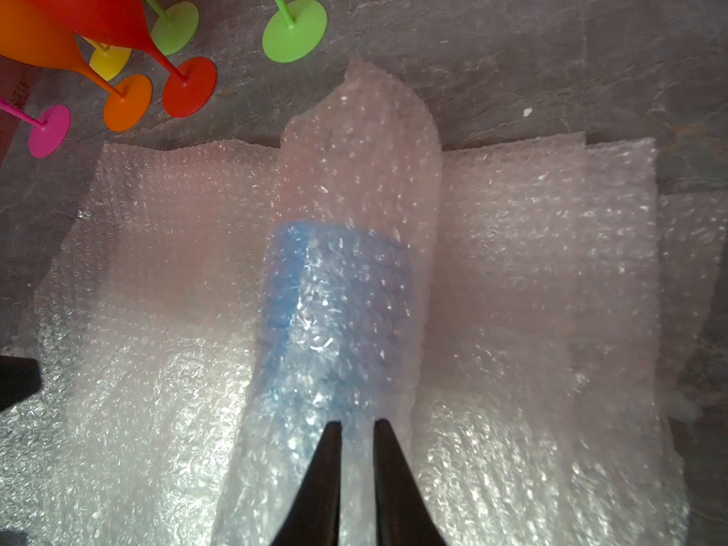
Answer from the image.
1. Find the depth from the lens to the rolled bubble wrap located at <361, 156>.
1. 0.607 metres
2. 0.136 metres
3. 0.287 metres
2
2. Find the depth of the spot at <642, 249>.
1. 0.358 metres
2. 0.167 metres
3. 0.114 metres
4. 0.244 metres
2
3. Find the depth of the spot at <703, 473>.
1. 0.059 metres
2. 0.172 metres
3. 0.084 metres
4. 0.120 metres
2
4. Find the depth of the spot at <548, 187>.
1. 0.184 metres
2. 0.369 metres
1
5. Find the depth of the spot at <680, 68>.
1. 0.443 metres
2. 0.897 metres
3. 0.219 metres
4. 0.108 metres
3
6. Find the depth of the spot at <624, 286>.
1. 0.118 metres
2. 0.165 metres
2
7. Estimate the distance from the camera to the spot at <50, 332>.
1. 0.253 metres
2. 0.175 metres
1
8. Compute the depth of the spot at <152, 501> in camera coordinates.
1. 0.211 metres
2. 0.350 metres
1
